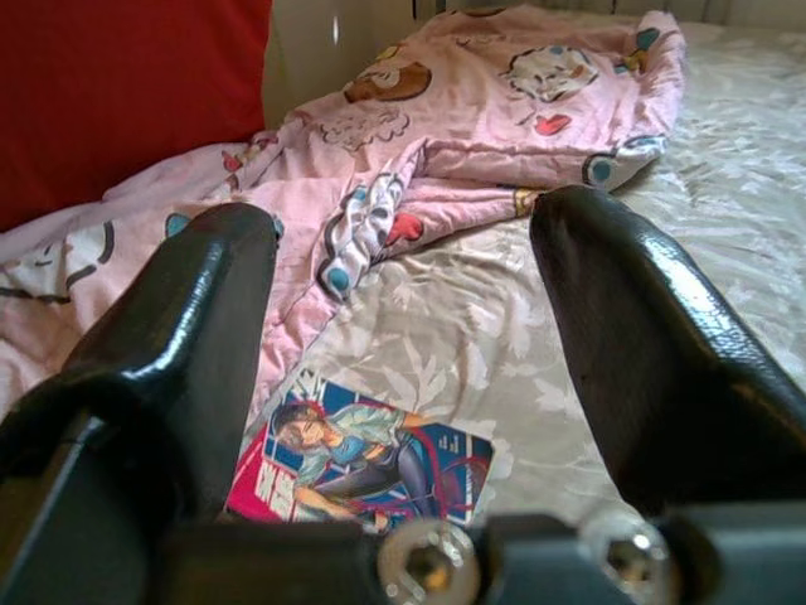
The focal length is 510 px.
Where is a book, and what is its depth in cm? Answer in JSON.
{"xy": [336, 453], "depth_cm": 48.3}
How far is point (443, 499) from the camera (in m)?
0.444
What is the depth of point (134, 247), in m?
0.622
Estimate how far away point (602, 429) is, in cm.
7.6
